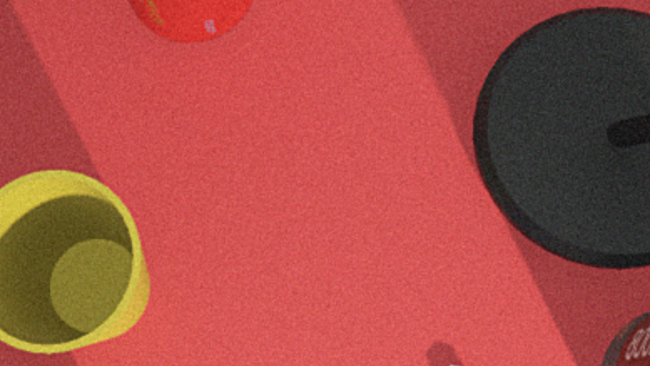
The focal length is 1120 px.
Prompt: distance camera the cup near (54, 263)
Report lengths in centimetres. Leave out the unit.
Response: 52.0

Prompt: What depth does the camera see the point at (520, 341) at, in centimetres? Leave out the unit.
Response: 52.1

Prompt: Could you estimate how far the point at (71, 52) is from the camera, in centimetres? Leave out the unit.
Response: 54.8

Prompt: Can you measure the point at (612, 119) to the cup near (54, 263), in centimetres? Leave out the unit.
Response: 26.6

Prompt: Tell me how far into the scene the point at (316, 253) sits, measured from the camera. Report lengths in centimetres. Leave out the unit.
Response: 52.9

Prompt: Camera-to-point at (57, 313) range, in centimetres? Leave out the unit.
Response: 51.8

